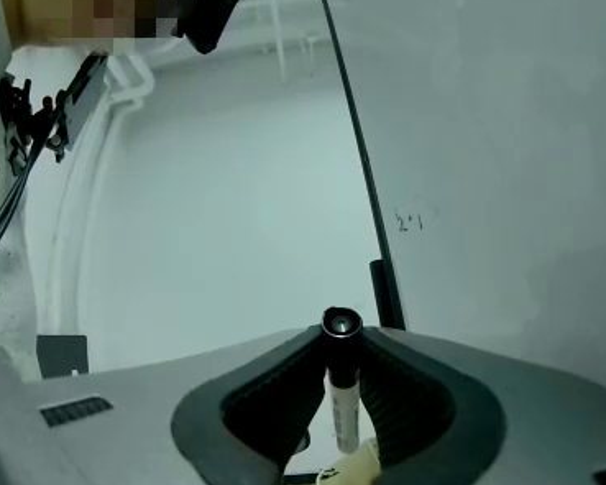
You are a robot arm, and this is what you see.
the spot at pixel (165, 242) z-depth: 1.7 m
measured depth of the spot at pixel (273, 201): 1.7 m
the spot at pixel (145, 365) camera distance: 1.5 m
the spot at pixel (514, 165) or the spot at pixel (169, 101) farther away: the spot at pixel (169, 101)
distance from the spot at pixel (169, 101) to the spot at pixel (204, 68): 0.5 m
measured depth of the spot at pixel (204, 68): 2.1 m
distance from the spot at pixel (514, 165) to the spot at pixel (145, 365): 2.0 m
